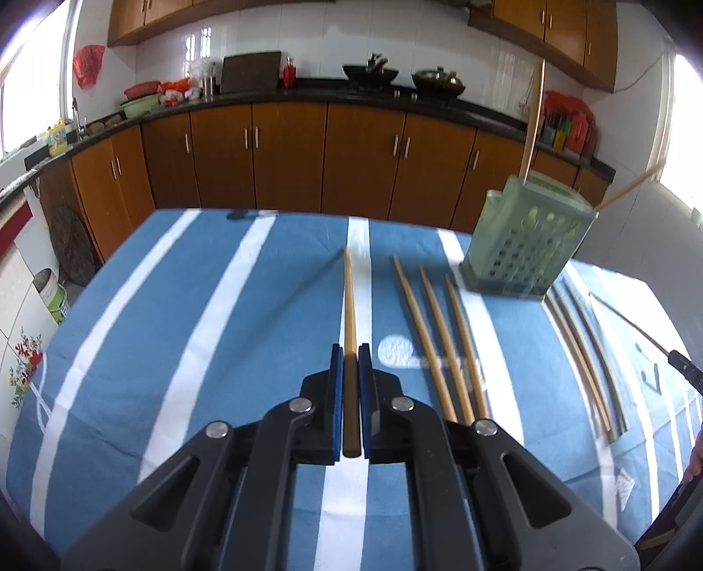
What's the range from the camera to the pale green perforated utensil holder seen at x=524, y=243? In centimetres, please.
That's 24.4 centimeters.
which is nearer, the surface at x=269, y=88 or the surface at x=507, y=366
The surface at x=507, y=366, by the look of it.
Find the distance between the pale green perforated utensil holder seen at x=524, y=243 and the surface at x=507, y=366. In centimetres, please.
approx 12.9 centimeters
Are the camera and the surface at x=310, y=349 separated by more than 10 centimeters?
yes
